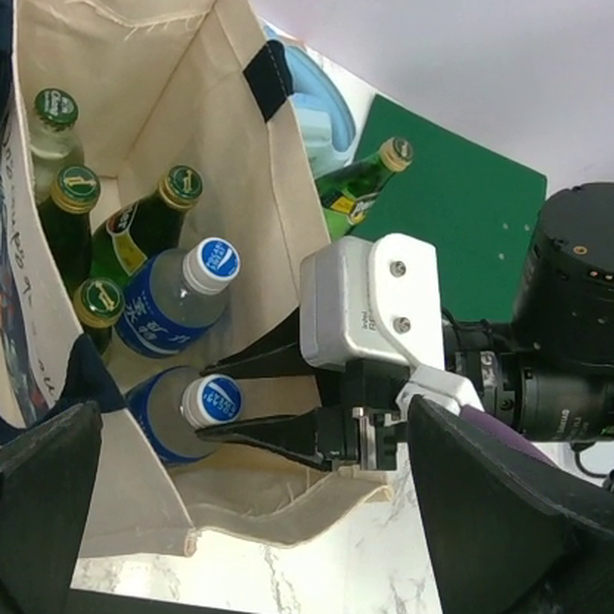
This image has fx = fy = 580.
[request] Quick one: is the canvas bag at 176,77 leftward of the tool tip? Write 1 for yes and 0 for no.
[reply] 1
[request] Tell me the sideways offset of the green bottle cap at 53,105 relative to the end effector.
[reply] left 12.9 cm
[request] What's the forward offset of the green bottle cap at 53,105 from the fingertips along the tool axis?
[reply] 27.3 cm
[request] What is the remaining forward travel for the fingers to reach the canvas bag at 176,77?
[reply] 34.5 cm
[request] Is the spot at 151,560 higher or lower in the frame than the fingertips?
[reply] lower
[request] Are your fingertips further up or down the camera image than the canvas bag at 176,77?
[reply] down
